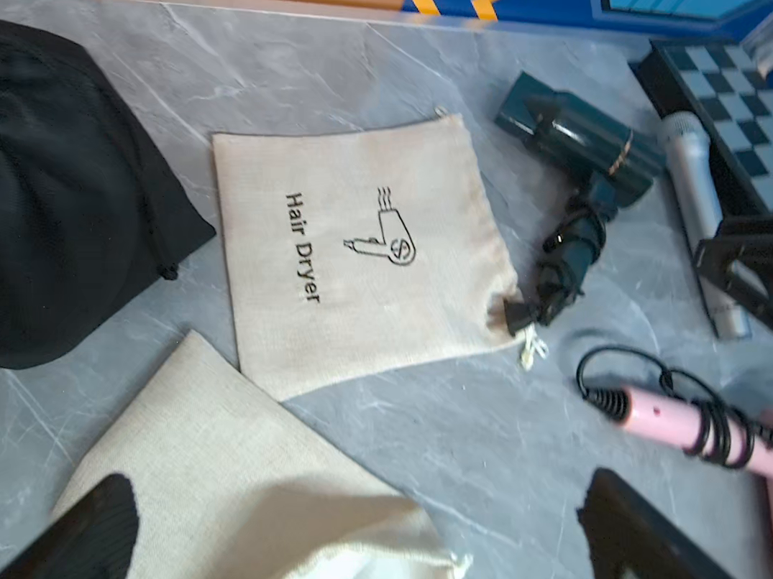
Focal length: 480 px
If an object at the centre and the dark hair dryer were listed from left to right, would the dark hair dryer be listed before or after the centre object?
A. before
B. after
B

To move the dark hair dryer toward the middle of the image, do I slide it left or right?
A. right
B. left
B

